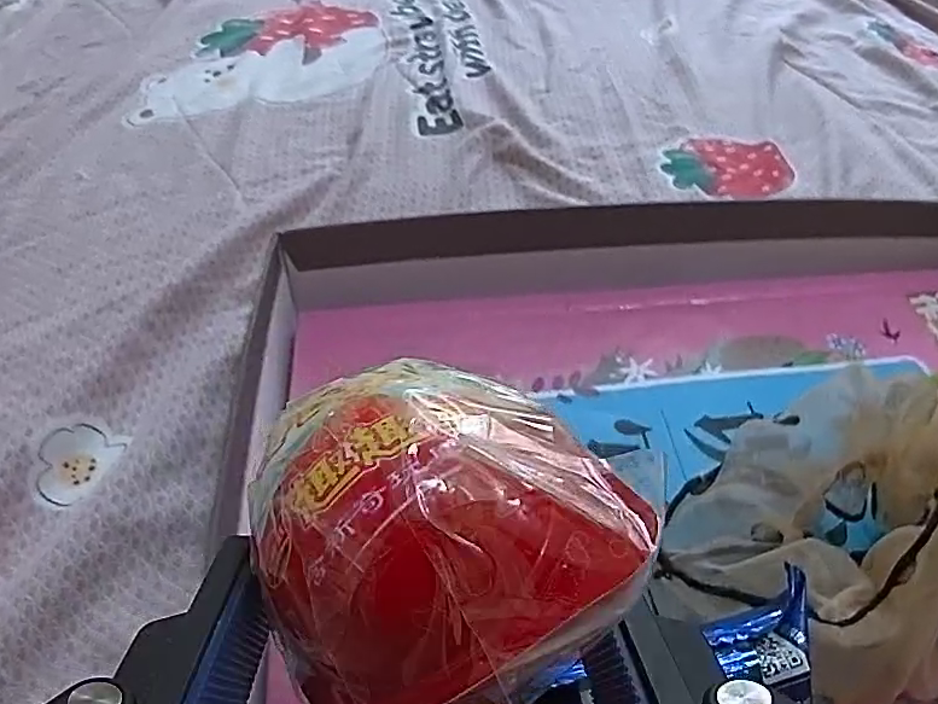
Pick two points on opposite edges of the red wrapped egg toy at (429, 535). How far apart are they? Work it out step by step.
Real size ≈ 4.8 cm
Edge pixels: (267, 604), (602, 463)
Apparent size = sqrt((602 - 267)^2 + (604 - 463)^2) = 363 px
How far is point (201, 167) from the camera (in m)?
0.334
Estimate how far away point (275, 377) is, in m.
0.229
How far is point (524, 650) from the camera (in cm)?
8.2
